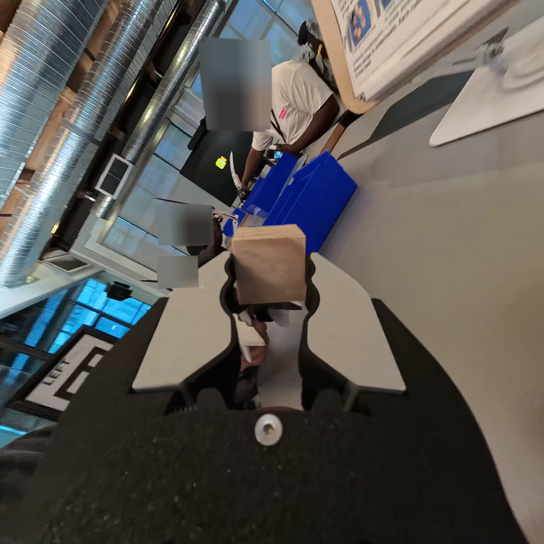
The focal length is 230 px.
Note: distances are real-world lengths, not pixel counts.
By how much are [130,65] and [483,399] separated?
4.05m

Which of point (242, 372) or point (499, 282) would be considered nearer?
point (499, 282)

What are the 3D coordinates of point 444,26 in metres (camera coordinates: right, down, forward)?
(0.144, -0.204, 0.190)

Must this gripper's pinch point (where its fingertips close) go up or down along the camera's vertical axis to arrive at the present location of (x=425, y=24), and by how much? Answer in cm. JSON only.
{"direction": "up", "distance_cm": 22.3}

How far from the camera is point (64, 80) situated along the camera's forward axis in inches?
85.92

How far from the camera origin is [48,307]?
394.4 cm

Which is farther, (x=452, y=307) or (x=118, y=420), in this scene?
(x=452, y=307)

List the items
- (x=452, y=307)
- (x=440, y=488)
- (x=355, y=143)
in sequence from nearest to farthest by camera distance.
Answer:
1. (x=440, y=488)
2. (x=452, y=307)
3. (x=355, y=143)

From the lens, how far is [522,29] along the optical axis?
314mm

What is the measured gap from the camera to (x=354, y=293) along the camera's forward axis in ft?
0.31

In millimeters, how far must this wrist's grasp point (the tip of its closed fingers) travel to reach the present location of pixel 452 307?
178

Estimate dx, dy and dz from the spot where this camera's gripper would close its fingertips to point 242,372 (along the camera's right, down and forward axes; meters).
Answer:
(-0.060, 0.214, 0.321)

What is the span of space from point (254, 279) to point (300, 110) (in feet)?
4.62

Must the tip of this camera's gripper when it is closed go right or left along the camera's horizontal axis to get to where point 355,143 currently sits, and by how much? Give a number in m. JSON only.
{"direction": "right", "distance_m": 0.244}

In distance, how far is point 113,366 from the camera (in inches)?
2.59

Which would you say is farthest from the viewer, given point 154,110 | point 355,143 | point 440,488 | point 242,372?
point 154,110

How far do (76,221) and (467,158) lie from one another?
5.71 meters

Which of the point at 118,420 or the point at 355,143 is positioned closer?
the point at 118,420

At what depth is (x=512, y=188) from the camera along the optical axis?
0.21 meters

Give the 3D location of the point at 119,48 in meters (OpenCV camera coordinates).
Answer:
(-1.701, -2.487, 2.544)

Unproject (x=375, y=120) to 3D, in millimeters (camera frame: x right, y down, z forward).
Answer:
(282, -411, 619)

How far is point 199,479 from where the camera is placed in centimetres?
4.2

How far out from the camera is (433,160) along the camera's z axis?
0.33 m

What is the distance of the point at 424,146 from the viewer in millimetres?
367

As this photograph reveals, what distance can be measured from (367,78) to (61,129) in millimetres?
3703

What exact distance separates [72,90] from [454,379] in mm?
4580

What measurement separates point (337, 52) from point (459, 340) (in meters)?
0.41
